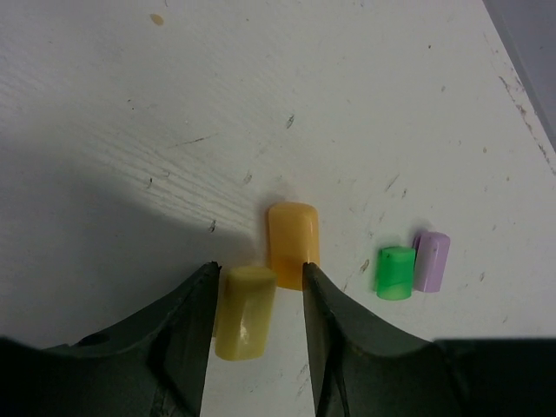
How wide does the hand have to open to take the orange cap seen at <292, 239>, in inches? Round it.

1 inch

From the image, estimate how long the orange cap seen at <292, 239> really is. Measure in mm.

40 millimetres

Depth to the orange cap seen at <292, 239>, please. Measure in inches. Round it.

6 inches

